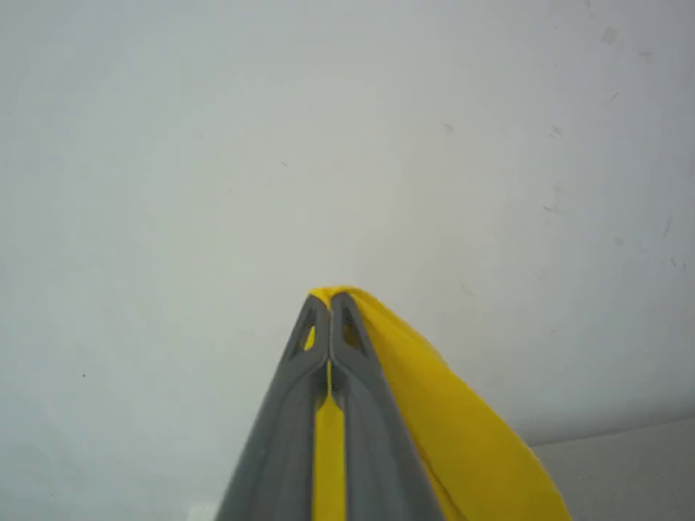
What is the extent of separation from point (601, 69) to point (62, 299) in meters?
0.778

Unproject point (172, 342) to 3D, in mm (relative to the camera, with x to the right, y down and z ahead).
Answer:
(-281, 133, 568)

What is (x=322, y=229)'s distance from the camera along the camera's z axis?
45.9cm

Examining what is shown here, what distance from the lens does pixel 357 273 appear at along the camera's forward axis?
0.484 m

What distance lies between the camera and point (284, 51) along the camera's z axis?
36.9cm

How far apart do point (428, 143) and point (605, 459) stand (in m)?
0.482

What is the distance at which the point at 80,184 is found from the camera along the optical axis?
1.488 ft

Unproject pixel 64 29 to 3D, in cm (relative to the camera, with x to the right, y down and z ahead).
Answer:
(-31.6, -25.8, 36.9)

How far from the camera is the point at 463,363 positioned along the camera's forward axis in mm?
539

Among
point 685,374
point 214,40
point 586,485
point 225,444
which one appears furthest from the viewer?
point 225,444

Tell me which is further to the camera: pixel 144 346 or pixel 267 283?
pixel 144 346

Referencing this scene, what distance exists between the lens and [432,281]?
480 mm

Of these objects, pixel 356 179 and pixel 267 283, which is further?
pixel 267 283

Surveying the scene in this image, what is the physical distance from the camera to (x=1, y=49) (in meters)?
0.381

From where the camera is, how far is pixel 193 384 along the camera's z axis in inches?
23.98

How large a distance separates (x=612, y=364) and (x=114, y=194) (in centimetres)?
73.3

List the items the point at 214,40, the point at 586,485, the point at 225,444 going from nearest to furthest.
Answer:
the point at 214,40, the point at 586,485, the point at 225,444

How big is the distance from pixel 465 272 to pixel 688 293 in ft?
0.947

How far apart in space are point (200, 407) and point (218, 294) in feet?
0.820

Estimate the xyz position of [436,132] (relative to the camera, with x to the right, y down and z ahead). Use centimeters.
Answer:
(9.9, -14.3, 39.6)

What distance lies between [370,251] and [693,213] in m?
0.383

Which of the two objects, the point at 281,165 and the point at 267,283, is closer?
the point at 281,165

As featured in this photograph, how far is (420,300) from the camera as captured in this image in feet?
1.623
